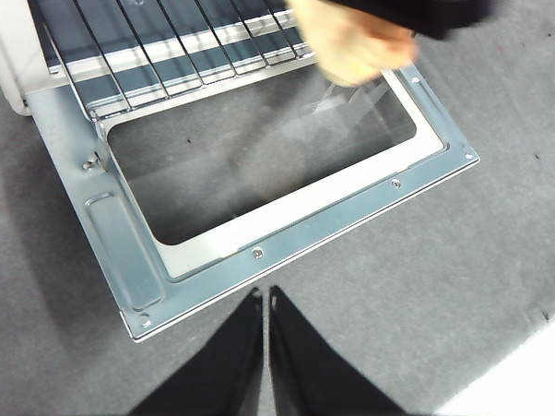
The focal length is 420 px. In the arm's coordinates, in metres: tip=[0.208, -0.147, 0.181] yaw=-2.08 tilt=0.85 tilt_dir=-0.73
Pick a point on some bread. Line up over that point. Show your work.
Bread: at (352, 41)
Going straight down, the gripper lands at: (208, 347)
Error right in the picture ≈ 0.043 m
Error up in the picture ≈ 0.122 m
Picture right, in the arm's axes = (cos(yaw), sin(yaw)) = (cos(-2.08), sin(-2.08)) = (-0.487, -0.873)
Picture up, in the arm's axes = (-sin(yaw), cos(yaw)) = (0.873, -0.487)
Move = error right × picture right + error up × picture up = 0.043 × (-0.487, -0.873) + 0.122 × (0.873, -0.487) = (0.086, -0.097) m
New position = tip + move = (0.208, -0.147) + (0.086, -0.097) = (0.294, -0.244) m
Length of the move = √(0.086² + (-0.097)²) = 0.130 m
Lined up to begin with (within 0.02 m)? 0.130 ≥ 0.02, so no
